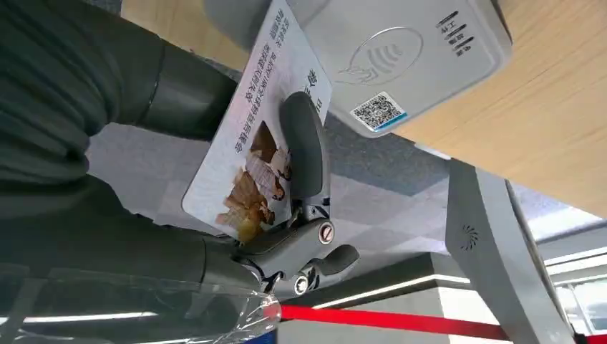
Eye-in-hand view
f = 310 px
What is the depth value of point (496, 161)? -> I'd say 26.8 cm.
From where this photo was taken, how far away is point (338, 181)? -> It's 183.8 cm away.
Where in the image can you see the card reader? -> (401, 54)
